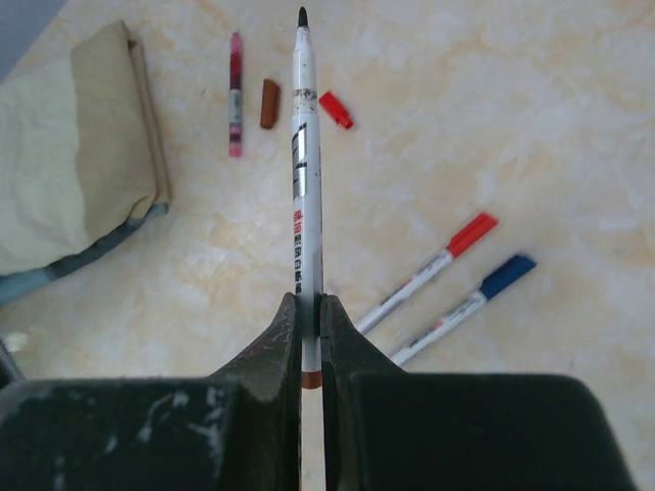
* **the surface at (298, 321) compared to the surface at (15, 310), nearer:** The surface at (298, 321)
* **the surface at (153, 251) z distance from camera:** 0.359 m
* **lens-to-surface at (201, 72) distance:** 0.370 m
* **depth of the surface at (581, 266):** 0.272 m
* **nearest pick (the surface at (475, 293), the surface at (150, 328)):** The surface at (475, 293)
